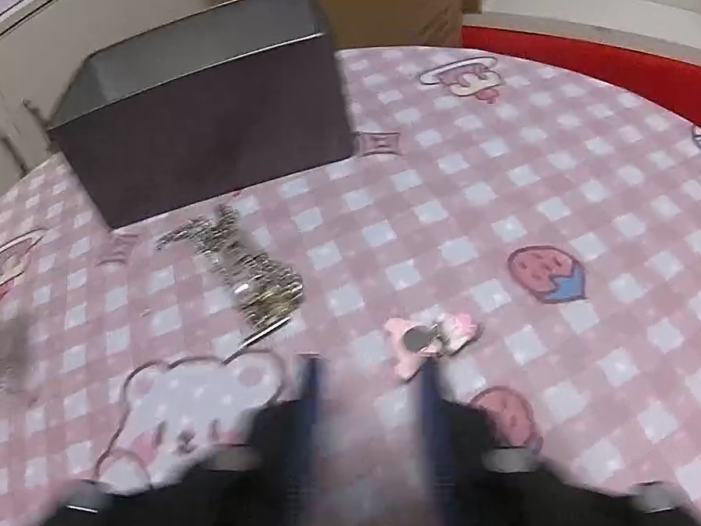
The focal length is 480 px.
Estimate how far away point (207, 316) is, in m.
0.186
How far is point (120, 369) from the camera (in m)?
0.173
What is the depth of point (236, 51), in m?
0.271
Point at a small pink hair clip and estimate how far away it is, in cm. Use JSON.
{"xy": [415, 343], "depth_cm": 16.6}
